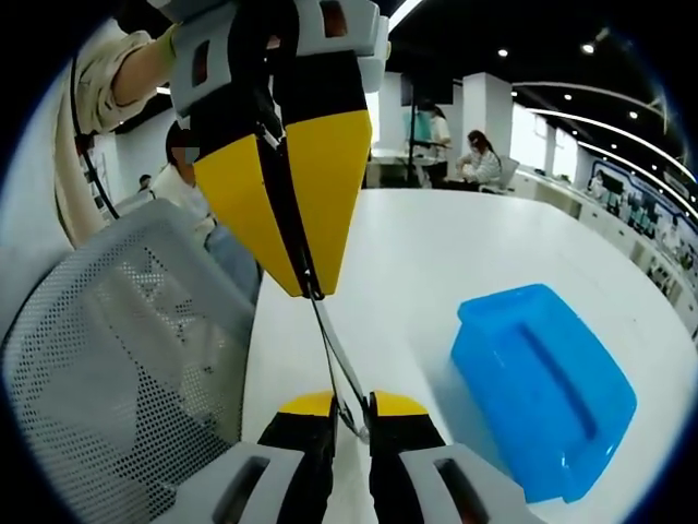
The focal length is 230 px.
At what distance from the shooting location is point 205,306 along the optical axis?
0.178 m

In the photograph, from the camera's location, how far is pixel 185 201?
70.3 cm

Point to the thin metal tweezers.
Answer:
(331, 349)

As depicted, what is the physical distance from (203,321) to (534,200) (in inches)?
129.27

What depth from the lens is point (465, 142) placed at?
3.325 meters

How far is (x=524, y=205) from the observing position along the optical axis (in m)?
0.643

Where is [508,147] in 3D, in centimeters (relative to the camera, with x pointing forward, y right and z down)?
(290.0, 280.3, -235.5)

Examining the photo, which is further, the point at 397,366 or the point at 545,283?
the point at 545,283

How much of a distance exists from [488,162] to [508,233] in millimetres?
1737

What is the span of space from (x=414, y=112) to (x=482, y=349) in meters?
1.897

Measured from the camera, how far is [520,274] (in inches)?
10.98

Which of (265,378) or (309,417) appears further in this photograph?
(265,378)

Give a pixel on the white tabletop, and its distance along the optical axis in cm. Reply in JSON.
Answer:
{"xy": [437, 251], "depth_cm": 33.1}

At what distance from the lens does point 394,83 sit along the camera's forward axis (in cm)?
303.2

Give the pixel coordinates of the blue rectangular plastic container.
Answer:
(546, 404)

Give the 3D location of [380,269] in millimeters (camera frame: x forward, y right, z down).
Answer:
(291, 36, -13)

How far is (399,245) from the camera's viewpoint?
348mm

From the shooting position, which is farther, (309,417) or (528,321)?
(528,321)

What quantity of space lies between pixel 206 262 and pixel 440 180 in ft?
7.676

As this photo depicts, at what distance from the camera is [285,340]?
0.651 ft
